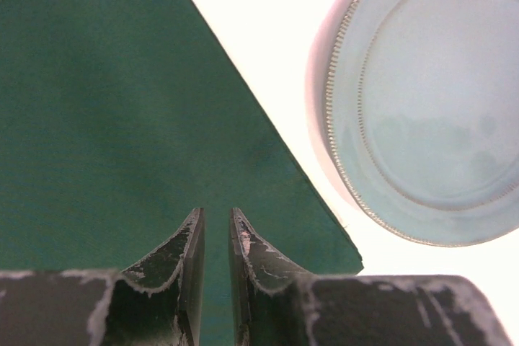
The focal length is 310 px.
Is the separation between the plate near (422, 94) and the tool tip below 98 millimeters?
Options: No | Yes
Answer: No
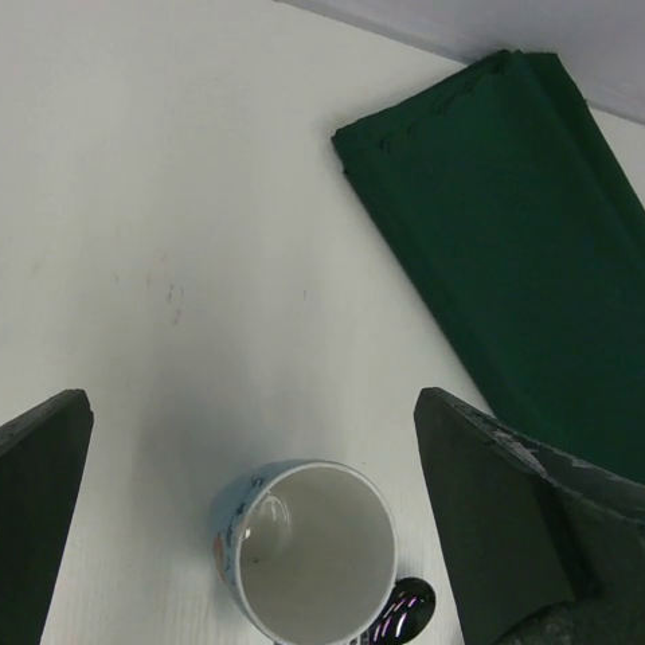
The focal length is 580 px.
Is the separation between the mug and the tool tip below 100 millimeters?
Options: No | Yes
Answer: No
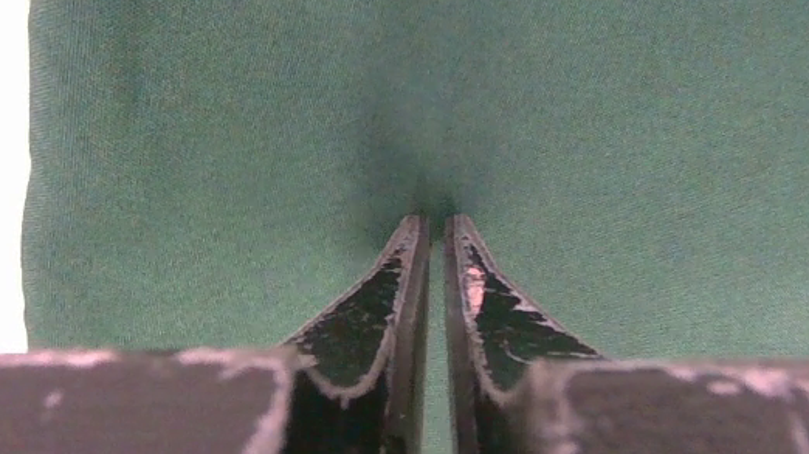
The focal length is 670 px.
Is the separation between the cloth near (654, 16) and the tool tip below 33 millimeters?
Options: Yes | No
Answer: No
